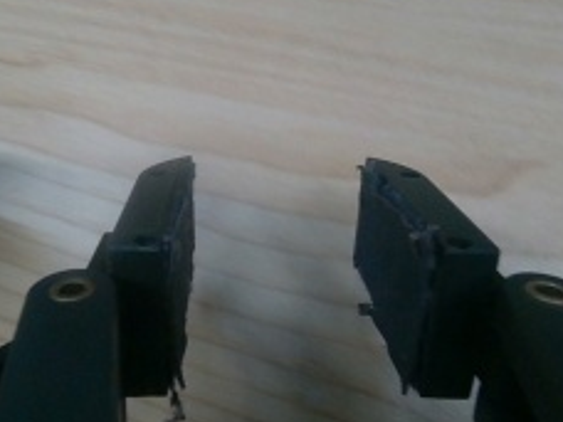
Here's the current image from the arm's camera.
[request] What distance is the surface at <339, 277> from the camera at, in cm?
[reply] About 12.1 centimeters from the camera.
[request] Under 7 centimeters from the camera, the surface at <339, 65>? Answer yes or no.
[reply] No.
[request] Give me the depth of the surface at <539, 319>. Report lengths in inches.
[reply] The depth is 2.7 inches.
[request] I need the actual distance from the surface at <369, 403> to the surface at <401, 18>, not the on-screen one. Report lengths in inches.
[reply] Just about 4.4 inches.
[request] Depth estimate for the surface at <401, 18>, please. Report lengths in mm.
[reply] Approximately 164 millimeters.
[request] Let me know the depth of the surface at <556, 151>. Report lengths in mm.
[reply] It's roughly 140 millimeters from the lens.
